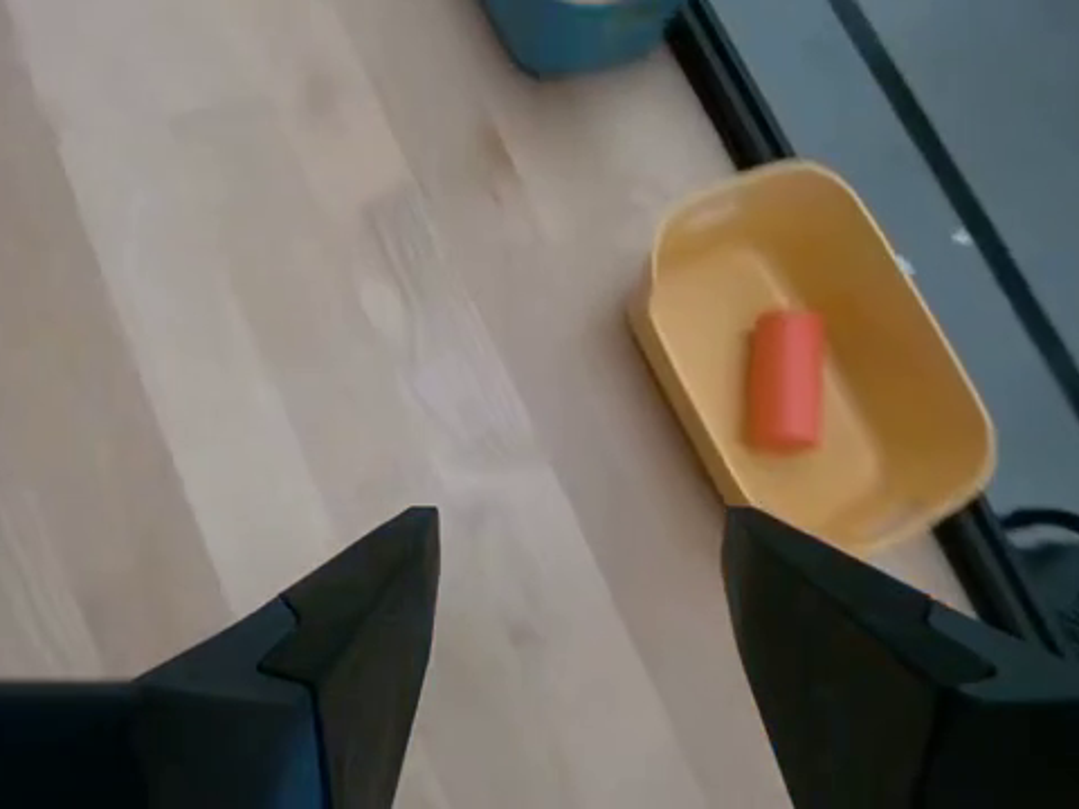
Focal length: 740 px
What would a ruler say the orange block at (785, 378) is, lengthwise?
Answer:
The real-world length of the orange block at (785, 378) comes to approximately 6.6 centimeters.
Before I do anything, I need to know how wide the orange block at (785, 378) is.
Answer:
The breadth of the orange block at (785, 378) is about 3.2 centimeters.
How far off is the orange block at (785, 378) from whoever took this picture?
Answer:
The camera sees the orange block at (785, 378) at a depth of 31.7 centimeters.
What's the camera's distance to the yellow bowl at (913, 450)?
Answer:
Looking through the camera, the yellow bowl at (913, 450) is about 32.1 centimeters away.
